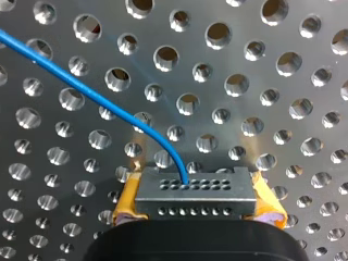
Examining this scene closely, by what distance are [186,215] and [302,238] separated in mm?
90

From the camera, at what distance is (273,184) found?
15.0 centimetres

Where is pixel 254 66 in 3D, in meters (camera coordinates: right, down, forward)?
(0.030, -0.024, 0.121)

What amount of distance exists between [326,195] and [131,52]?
111mm

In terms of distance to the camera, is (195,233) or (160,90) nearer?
(195,233)

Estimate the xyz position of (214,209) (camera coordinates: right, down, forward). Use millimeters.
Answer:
(14, 27, 113)

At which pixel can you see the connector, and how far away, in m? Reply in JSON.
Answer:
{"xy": [196, 192], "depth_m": 0.114}

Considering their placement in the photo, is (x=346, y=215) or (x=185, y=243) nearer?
(x=185, y=243)

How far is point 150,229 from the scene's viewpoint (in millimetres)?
82

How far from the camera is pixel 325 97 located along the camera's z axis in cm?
12.7

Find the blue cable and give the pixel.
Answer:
[73,84]

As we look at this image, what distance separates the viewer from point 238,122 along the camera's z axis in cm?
13.3

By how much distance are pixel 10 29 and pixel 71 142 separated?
1.88 inches

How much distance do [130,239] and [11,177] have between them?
93 mm

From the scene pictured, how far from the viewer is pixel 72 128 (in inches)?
5.41

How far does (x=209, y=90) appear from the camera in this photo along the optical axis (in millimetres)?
126

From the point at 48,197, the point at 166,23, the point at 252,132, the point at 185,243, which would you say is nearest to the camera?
the point at 185,243

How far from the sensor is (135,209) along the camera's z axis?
11.3 centimetres

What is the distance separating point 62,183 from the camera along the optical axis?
0.150 metres
